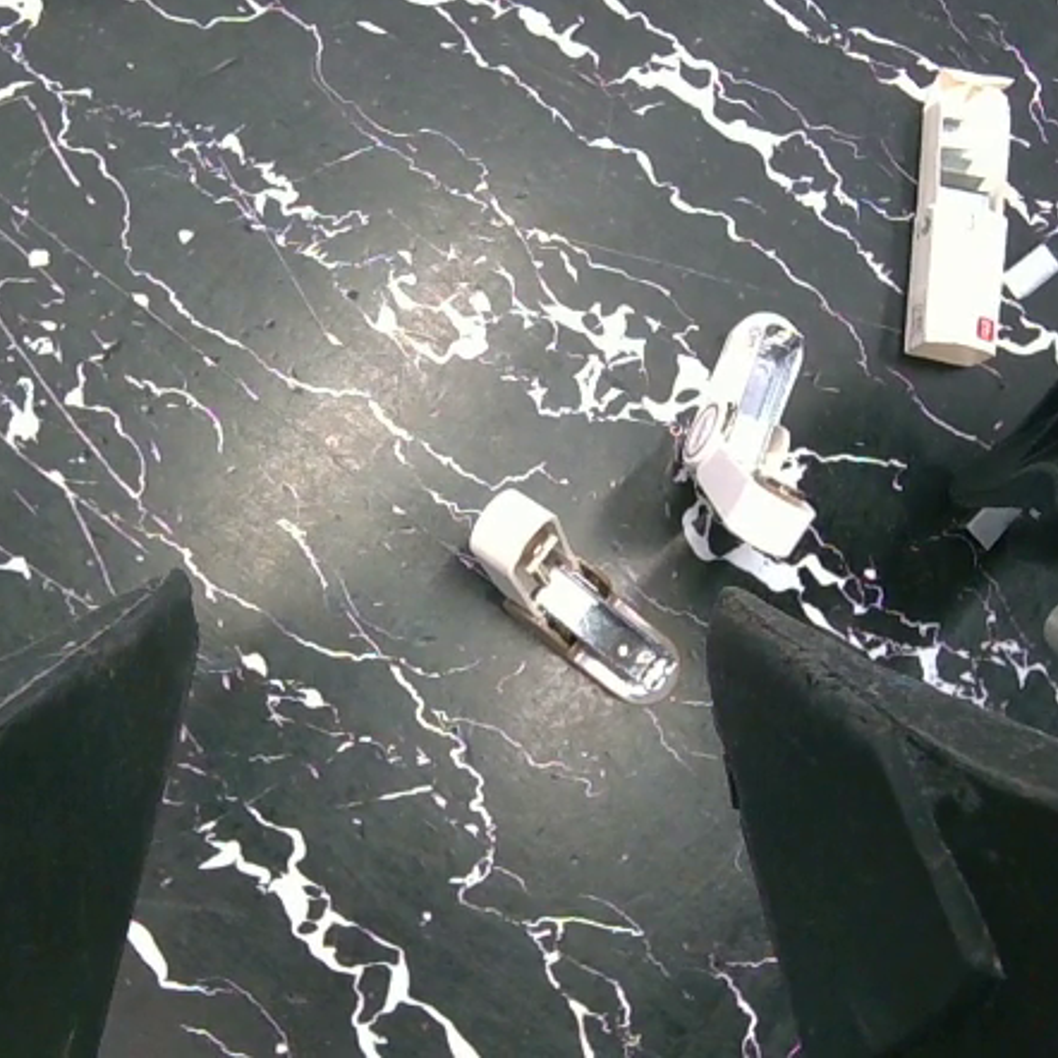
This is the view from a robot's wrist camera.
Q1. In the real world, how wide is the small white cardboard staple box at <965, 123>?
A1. Approximately 32 mm.

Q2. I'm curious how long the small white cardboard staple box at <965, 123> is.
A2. It measures roughly 113 mm.

